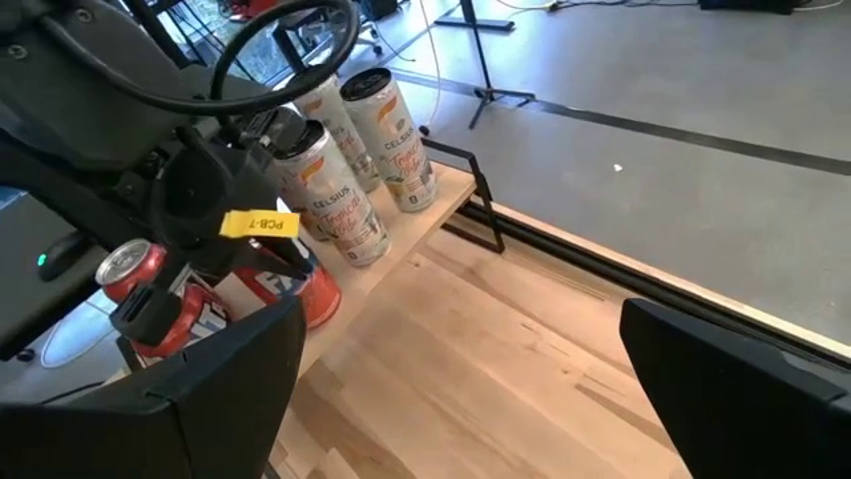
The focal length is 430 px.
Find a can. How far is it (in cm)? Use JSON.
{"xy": [374, 100], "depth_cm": 40.6}
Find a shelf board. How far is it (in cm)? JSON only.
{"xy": [408, 226], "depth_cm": 49.6}
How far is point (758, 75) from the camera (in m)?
1.943
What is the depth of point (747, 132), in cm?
174.4
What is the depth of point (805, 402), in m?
0.062
